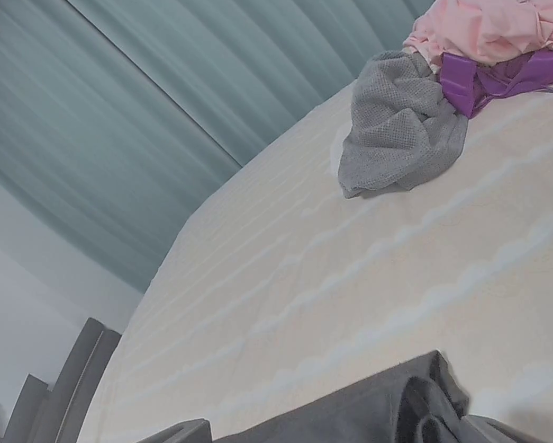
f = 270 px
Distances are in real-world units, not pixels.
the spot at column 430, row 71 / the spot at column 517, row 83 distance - 104 millimeters
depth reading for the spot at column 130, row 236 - 2057 millimeters
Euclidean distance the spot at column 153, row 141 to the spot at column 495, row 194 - 1767 millimeters
